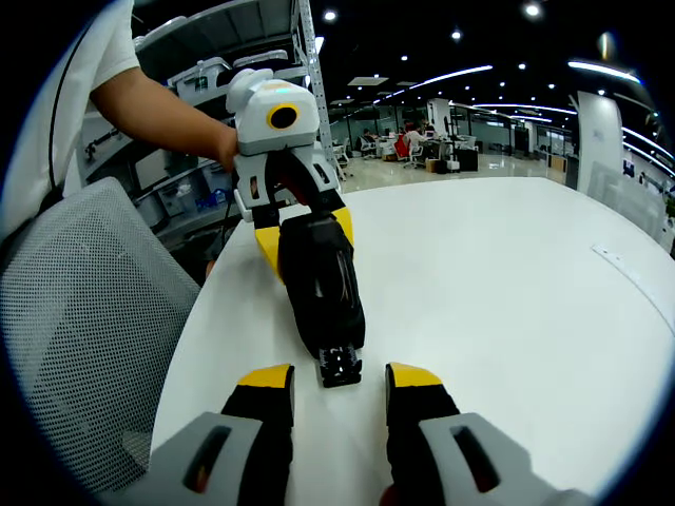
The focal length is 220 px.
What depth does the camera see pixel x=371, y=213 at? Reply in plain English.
Looks like 38.4 centimeters.
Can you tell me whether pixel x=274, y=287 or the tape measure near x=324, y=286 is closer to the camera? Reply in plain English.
The tape measure near x=324, y=286 is in front.
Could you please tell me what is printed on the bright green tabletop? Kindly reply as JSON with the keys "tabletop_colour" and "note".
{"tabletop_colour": "white", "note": "The tabletop is not bright green; it is white, and no printed design is plain to see on it."}
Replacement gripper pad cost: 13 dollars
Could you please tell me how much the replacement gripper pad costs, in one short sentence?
The replacement gripper pad costs 13 dollars.
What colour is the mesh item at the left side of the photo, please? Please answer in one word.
Grey
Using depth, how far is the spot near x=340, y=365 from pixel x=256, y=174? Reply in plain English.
Around 17.7 centimeters.
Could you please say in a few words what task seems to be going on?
Handling a black object with grippers
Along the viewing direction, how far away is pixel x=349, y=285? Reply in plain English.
13.1 centimeters or so.
